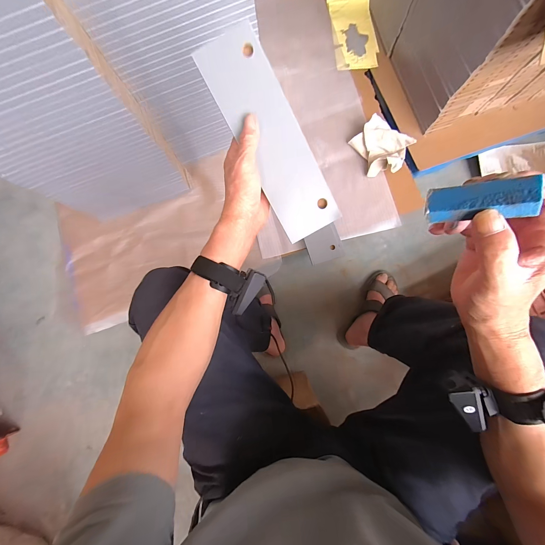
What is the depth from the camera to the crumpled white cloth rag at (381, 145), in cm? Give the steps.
Opposite edges: (353, 137), (400, 169)
True size across the line of sight ≈ 15.6 cm
Apparent size = √((400 - 353)² + (169 - 137)²) = 57 px
Focal length ≈ 250 px
Depth = focal length × true size / apparent size = 250 × 15.6 / 57 = 68.4 cm
